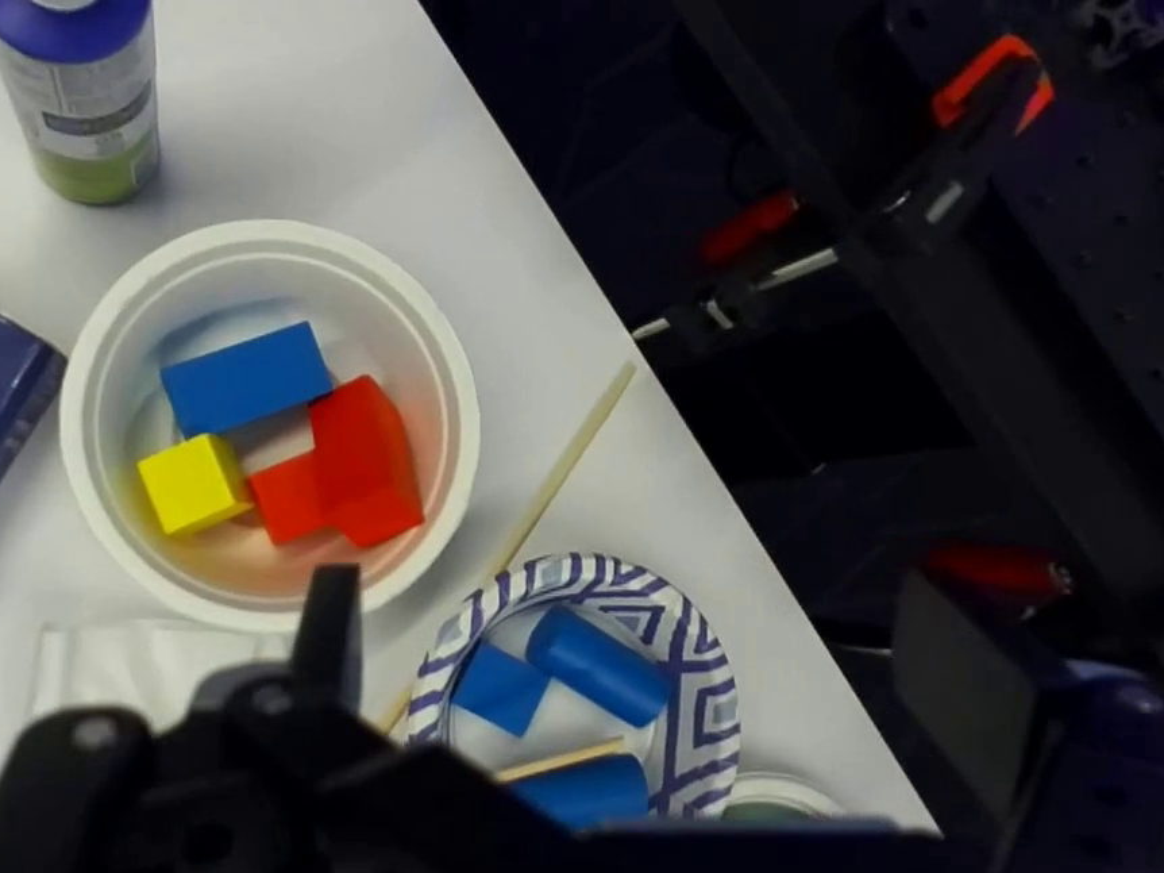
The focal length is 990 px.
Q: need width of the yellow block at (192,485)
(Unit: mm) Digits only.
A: 37
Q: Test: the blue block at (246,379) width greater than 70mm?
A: No
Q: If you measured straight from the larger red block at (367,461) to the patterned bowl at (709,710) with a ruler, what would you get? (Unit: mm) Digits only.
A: 192
